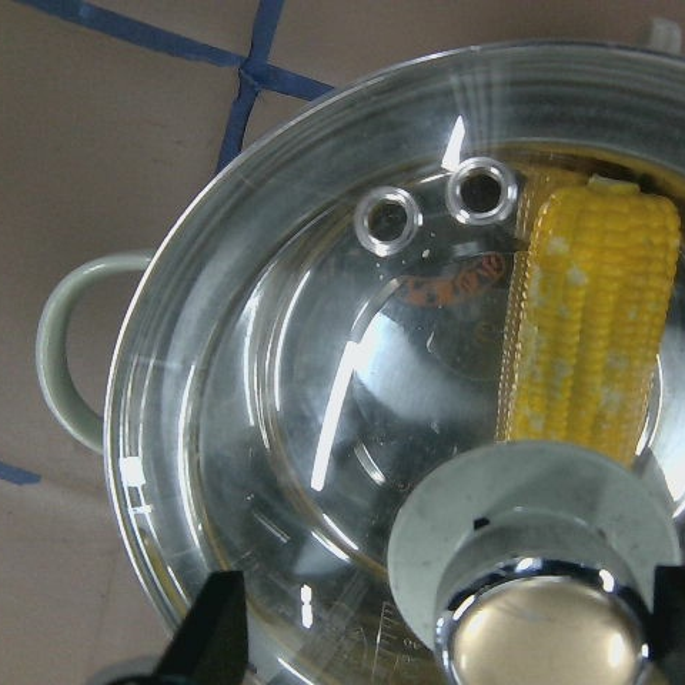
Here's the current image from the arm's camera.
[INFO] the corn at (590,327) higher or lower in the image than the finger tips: Higher
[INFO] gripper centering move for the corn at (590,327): Right by 5.2 centimetres, up by 5.6 centimetres
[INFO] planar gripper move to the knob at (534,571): Right by 1.7 centimetres, up by 1.2 centimetres
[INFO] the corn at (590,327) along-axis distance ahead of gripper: 6.4 centimetres
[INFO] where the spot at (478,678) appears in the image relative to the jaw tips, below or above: Below
